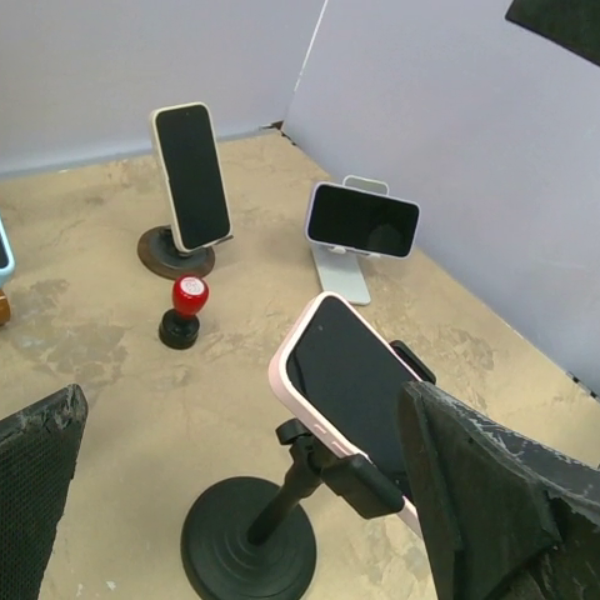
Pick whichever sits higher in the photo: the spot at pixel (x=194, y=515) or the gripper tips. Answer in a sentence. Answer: The gripper tips are higher in the photo.
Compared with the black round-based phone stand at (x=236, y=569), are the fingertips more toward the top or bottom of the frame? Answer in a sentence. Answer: The fingertips are nearer the top of the frame than the black round-based phone stand at (x=236, y=569).
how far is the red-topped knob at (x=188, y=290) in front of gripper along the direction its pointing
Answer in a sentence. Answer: To be level with the red-topped knob at (x=188, y=290), the gripper must still advance 10.8 in.
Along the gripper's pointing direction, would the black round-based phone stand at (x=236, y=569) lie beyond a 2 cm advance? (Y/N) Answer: Y.
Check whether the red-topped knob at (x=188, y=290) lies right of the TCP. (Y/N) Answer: N.
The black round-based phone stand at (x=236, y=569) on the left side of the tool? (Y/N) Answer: Y.
